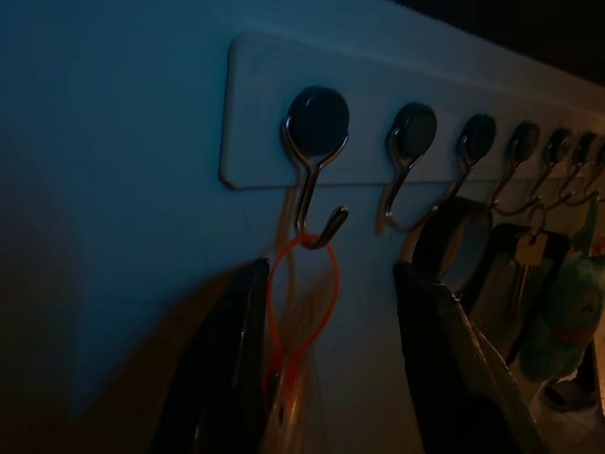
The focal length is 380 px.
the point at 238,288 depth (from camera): 89 millimetres
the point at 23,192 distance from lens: 77 millimetres
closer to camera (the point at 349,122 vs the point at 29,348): The point at 29,348
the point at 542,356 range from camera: 265 millimetres
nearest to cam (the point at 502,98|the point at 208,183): The point at 208,183
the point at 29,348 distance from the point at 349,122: 104 millimetres
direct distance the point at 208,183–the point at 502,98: 133 millimetres
